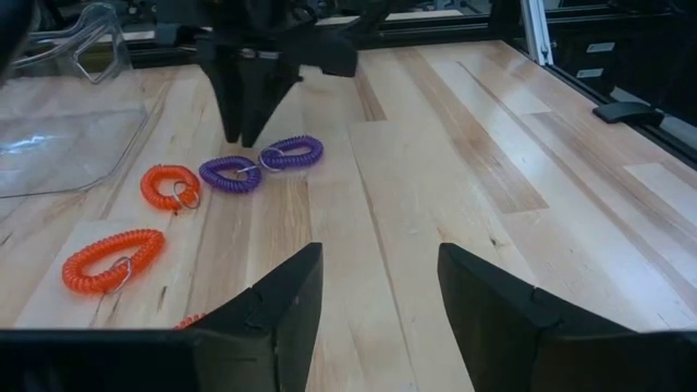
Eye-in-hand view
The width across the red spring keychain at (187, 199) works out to 1.8 inches.
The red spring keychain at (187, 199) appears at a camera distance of 10.8 inches.
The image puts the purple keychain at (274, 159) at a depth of 12.2 inches.
